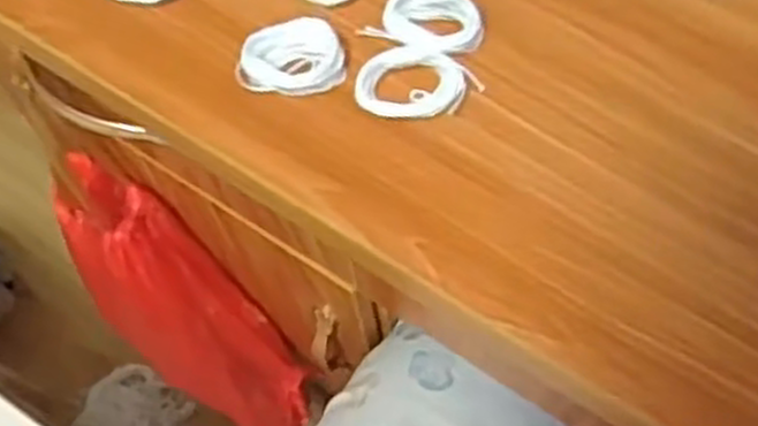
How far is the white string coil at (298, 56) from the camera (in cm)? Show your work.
Opposite edges: (238, 56), (346, 56)
Actual size ≈ 3.7 cm
Apparent size = 346 - 238 = 108 px
Focal length ≈ 930 px
Depth = focal length · actual size / apparent size = 930 · 3.7 / 108 = 31.9 cm
